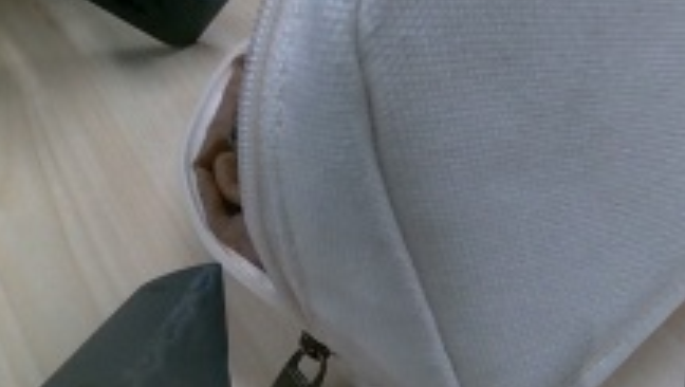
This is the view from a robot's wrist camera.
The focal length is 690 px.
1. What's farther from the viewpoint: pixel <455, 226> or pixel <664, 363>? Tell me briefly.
Pixel <664, 363> sits farther back.
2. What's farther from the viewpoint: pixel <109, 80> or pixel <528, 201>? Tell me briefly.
Pixel <109, 80> sits farther back.
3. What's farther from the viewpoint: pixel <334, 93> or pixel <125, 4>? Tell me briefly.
Pixel <125, 4> sits farther back.
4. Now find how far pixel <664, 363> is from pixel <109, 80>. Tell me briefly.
About 18.4 cm apart.
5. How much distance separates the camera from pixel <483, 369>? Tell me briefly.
Roughly 11.9 cm from the viewpoint.
